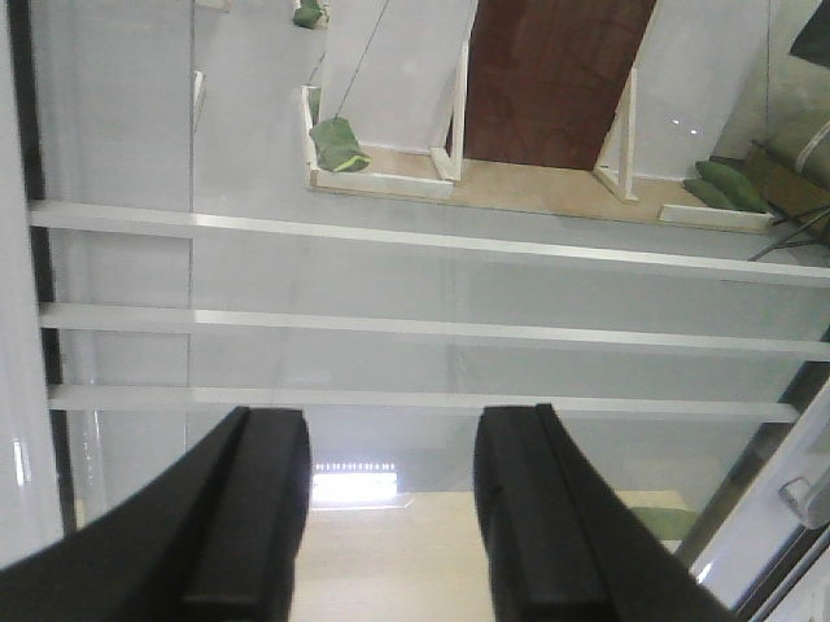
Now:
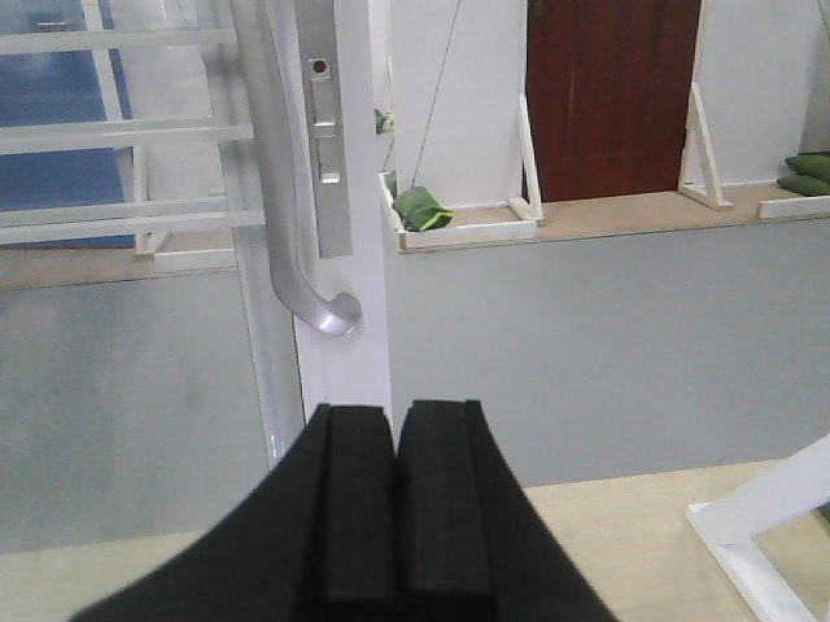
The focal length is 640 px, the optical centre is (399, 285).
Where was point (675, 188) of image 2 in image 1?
[590, 169]
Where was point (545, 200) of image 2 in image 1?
[466, 156]
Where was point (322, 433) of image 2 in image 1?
on the gripper
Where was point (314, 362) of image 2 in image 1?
hidden
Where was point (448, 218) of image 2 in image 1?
[365, 163]
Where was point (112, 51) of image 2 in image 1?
out of view
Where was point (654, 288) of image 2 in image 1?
[547, 279]
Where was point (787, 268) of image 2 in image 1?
[669, 280]
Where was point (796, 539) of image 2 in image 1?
hidden
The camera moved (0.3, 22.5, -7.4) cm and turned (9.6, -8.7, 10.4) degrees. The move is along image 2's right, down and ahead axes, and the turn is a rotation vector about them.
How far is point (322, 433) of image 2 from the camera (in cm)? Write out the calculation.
Match in image 1: it moves with the camera, so can't triangulate
Depth ≈ 10.4 cm
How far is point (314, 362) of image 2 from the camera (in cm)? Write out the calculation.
Match in image 1: hidden, so can't triangulate
Depth ≈ 54.1 cm
